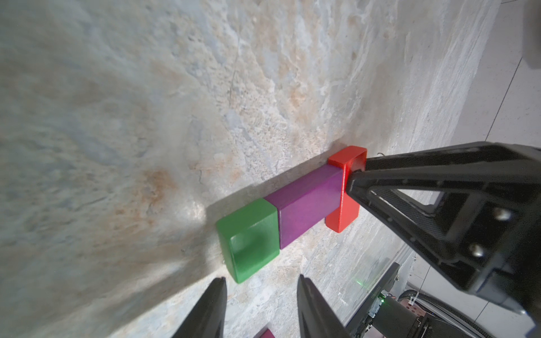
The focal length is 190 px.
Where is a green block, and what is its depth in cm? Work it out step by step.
Position in the image: (248, 228)
Edges: (237, 210), (265, 264)
Span in the image = √((265 − 237)² + (264 − 210)²) = 61 px
True span ≈ 3.0 cm
Distance from the camera = focal length × true span ÷ span in the image = 190 × 3.0 ÷ 61 = 9.3 cm
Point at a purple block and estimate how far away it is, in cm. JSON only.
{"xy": [307, 200], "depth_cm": 10.6}
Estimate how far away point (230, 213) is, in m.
0.094
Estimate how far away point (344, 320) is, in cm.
30.5
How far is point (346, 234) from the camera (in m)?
0.198
